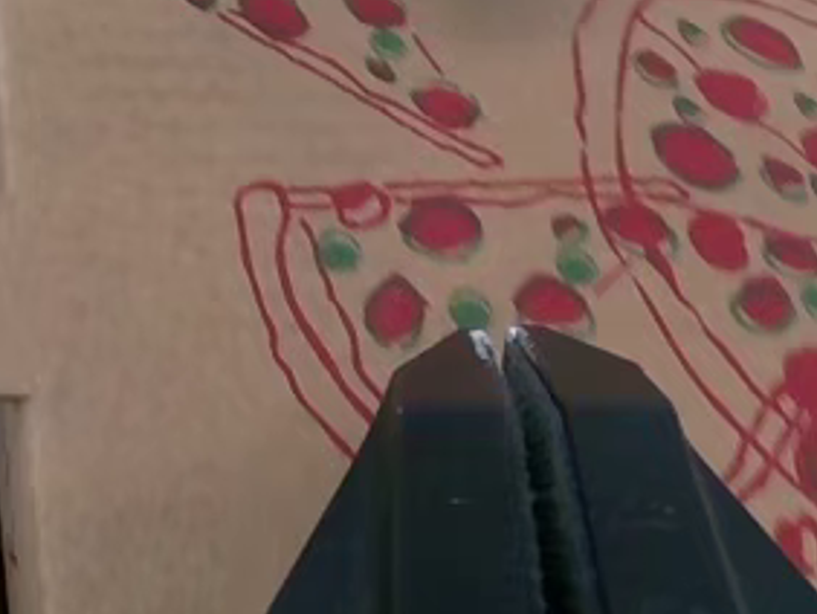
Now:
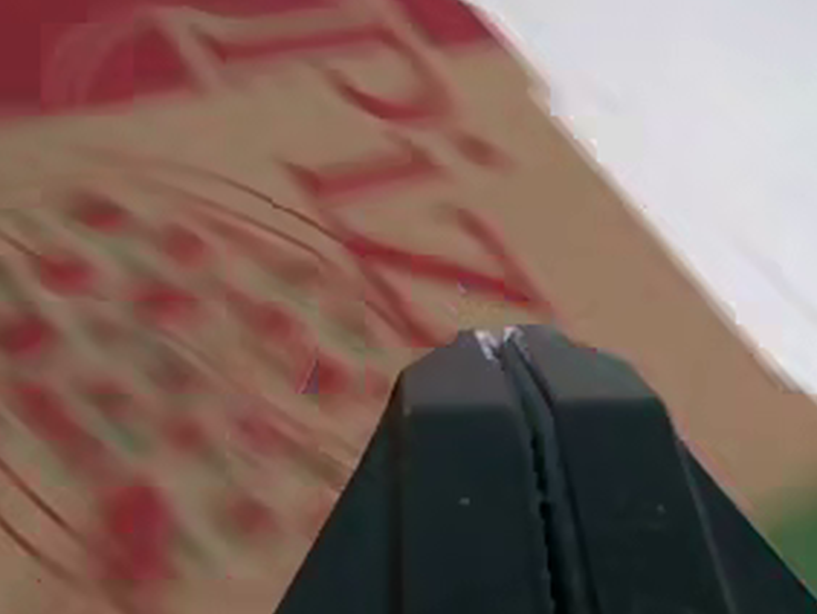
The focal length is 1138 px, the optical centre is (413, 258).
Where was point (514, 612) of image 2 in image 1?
on the gripper
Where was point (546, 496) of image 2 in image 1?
on the gripper
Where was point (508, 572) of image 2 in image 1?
on the gripper
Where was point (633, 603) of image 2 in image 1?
on the gripper
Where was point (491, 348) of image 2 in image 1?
on the gripper
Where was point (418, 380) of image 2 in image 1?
on the gripper
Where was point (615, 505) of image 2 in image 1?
on the gripper
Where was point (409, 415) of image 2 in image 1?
on the gripper
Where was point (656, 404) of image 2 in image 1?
on the gripper
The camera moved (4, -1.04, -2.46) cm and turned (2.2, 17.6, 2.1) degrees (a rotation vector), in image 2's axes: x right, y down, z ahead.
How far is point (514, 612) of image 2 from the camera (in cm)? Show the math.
Same point in image 1: it moves with the camera, so can't triangulate
Estimated depth ≈ 6.2 cm
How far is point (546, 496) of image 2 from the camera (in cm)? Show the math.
Same point in image 1: it moves with the camera, so can't triangulate
Estimated depth ≈ 6.9 cm
